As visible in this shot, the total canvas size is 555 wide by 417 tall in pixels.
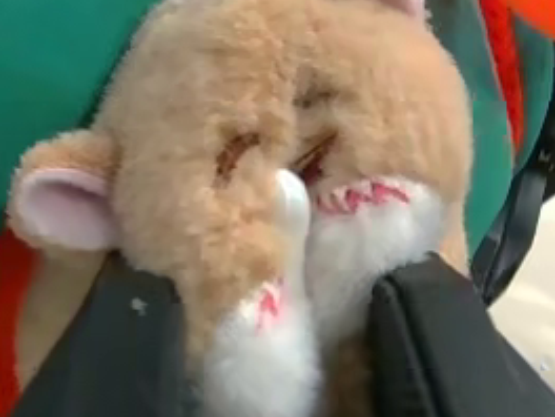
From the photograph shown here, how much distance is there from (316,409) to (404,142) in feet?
0.093

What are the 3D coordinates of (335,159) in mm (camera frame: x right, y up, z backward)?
(6, 5, -86)

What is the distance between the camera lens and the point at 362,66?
0.290 ft

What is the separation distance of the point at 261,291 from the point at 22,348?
3.3cm

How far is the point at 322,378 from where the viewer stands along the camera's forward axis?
0.264 ft

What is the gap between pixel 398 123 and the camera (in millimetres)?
87

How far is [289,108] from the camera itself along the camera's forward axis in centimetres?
8.5

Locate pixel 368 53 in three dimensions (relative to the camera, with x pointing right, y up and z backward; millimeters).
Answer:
(10, 16, -89)

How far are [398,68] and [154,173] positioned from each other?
0.094 feet

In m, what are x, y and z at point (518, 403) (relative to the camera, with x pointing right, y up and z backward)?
(0.019, -0.016, -0.068)

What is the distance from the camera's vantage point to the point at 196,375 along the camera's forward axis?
7.7 cm

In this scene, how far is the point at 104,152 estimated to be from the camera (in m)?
0.085

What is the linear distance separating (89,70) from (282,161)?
0.106 ft

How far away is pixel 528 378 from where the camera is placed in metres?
0.071

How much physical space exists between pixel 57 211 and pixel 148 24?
0.025 m

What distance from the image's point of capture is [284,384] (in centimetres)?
7.8

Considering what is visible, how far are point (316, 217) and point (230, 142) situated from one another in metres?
0.011

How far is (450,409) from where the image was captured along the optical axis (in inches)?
2.61
